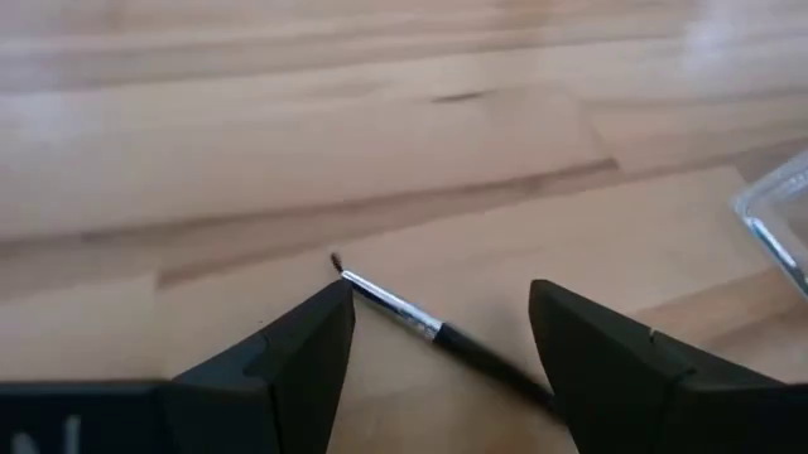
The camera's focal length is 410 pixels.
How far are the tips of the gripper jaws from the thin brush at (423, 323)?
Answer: 0.8 centimetres.
